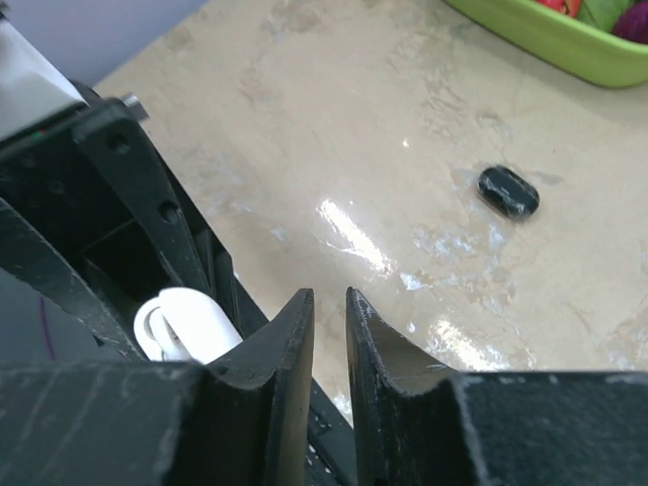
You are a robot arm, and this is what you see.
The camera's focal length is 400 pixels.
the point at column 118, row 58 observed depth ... 630mm.
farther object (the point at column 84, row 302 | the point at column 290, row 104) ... The point at column 290, row 104.
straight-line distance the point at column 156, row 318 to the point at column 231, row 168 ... 372mm.
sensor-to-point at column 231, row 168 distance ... 505mm.
